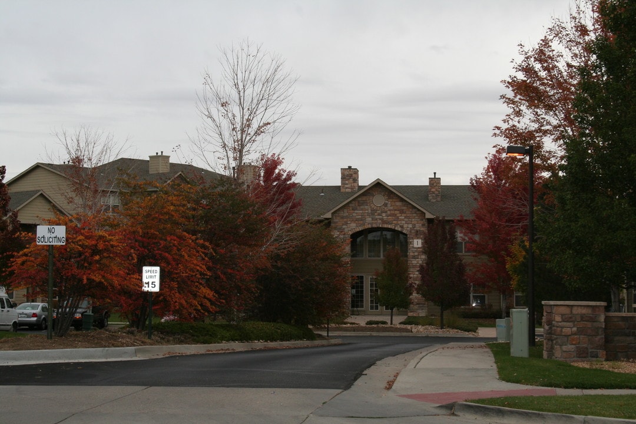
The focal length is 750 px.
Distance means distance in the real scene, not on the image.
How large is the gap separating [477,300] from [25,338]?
3826 cm

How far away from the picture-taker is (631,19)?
17.8m

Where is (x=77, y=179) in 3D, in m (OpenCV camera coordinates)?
(-12.00, -1.63, 37.38)

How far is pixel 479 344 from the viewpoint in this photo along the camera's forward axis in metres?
26.1

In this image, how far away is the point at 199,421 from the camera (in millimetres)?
9102

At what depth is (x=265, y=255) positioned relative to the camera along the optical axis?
2706 centimetres

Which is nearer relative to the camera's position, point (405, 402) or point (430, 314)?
point (405, 402)

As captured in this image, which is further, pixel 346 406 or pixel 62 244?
pixel 62 244

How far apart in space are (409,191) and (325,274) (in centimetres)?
2596

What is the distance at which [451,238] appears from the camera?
143 ft

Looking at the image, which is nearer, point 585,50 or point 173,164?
point 585,50

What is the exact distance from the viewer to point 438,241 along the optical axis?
141 feet

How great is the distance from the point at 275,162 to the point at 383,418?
3025cm

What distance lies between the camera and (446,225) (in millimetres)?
47750

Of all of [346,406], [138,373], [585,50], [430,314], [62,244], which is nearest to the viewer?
[346,406]

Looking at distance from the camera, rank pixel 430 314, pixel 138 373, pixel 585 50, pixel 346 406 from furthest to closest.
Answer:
pixel 430 314
pixel 585 50
pixel 138 373
pixel 346 406

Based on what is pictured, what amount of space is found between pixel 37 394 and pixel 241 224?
13.3 meters

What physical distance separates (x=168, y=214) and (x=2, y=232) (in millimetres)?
9147

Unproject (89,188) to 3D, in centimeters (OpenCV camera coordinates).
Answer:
(-1102, -112, 3619)

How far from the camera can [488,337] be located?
39.6m

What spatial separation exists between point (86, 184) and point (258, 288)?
524 inches

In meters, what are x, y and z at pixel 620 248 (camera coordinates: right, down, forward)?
(6.71, 0.82, 16.59)

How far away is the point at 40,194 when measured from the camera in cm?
4466
